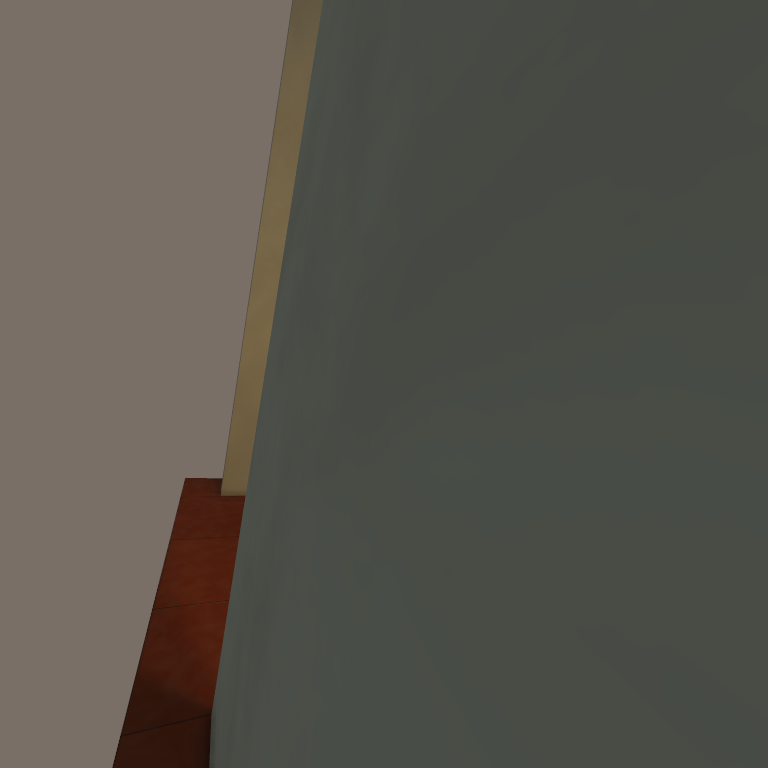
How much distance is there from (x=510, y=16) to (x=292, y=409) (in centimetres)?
37.6

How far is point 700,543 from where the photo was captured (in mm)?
67

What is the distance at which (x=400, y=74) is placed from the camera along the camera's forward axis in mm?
242

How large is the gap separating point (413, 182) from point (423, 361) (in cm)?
10.9

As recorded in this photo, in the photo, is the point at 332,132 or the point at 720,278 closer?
the point at 720,278

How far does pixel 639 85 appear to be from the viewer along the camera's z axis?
0.089 meters

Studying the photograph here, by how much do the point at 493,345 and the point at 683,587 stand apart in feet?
0.262

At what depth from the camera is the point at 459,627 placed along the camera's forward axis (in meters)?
0.123

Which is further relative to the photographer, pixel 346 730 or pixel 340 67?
pixel 340 67

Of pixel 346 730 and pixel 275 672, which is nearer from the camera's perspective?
pixel 346 730

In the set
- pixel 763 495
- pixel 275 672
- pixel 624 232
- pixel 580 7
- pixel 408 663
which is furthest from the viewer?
pixel 275 672

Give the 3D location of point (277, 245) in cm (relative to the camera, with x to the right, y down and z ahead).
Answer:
(-51.0, -66.3, 170.1)

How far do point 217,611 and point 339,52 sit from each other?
1.417 metres

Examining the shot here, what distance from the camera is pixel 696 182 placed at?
0.246ft

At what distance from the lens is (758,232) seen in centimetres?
6.5

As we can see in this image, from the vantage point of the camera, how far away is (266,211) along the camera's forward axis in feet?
5.429

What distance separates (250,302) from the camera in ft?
5.590

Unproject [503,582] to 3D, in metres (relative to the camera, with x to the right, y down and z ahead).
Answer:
(0.036, 0.060, 0.108)

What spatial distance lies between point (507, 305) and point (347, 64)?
43.7cm

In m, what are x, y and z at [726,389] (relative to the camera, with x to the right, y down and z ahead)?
(0.064, 0.001, 0.066)

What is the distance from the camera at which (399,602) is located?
6.27 inches

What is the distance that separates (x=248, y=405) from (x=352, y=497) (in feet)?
5.590

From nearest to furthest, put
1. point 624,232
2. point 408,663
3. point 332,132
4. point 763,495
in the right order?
point 763,495
point 624,232
point 408,663
point 332,132
